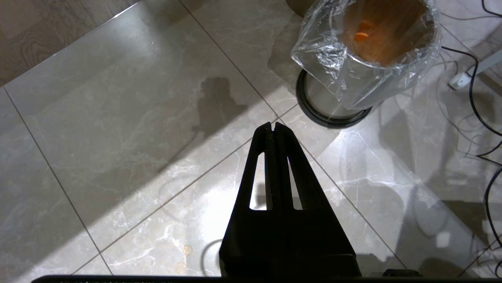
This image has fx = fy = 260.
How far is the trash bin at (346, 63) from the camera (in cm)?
46.0
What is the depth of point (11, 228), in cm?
68.4
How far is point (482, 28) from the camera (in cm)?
81.2
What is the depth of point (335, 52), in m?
0.450
